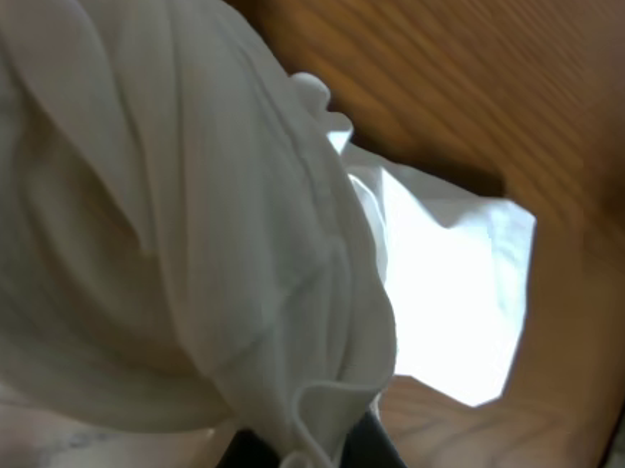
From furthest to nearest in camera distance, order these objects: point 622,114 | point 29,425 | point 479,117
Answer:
point 622,114
point 479,117
point 29,425

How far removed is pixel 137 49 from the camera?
4.83 inches

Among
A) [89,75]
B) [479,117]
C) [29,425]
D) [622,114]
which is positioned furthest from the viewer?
[622,114]

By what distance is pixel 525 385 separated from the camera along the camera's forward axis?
42.5 cm

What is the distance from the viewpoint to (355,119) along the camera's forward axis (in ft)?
0.85

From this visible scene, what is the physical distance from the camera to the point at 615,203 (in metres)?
0.43

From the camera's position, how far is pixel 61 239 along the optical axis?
0.432 feet

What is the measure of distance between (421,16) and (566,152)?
0.614 feet

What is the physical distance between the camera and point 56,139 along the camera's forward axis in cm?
12.8

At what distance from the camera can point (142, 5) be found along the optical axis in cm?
12.9

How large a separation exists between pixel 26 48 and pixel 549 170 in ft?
1.18

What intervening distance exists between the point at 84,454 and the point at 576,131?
0.40m

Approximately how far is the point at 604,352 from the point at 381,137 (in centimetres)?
40.0

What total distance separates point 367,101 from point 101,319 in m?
0.18

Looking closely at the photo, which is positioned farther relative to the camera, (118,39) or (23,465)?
(23,465)

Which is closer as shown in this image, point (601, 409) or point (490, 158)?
point (490, 158)

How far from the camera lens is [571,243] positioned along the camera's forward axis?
0.41 meters

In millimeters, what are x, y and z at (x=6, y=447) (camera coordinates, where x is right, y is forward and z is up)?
(-135, 203, -94)

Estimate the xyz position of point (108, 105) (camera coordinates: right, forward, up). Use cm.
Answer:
(-5.3, 12.0, 3.3)

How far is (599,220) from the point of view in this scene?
42.7 cm

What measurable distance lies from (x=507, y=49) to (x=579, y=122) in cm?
11.0

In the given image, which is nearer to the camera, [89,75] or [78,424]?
[89,75]

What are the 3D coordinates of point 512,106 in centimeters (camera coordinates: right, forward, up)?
(13.9, 32.5, 8.9)
